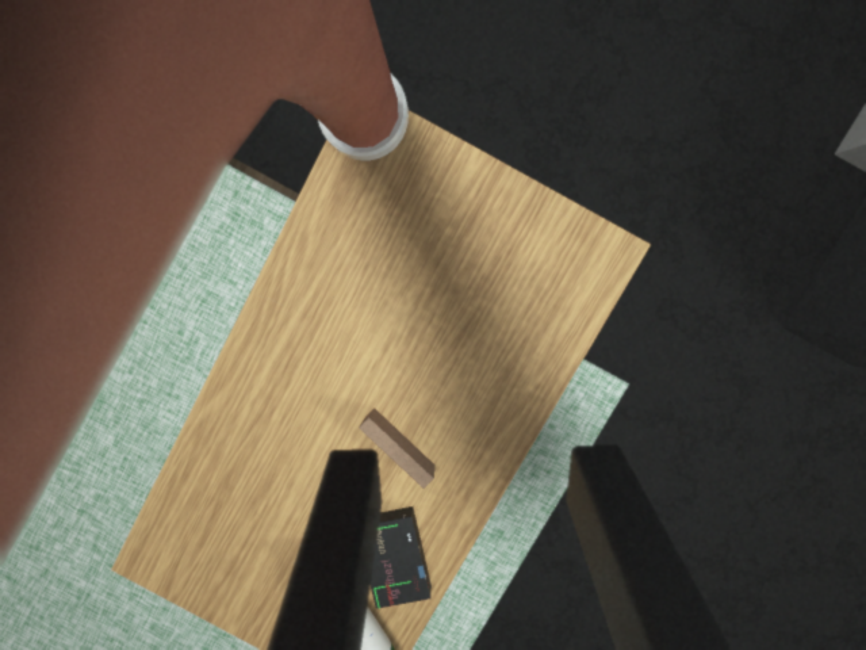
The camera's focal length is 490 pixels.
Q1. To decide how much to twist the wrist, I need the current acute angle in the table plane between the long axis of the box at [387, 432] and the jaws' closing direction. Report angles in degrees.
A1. 45°

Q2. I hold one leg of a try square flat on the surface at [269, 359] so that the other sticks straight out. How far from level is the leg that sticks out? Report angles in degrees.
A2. 90°

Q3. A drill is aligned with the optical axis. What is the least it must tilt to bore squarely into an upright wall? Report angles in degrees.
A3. 84°

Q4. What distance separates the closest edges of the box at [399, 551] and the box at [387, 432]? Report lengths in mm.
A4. 39 millimetres

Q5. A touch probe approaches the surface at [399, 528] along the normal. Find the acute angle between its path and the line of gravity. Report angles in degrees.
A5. 0°

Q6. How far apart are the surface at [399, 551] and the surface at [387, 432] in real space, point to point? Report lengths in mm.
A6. 133 millimetres

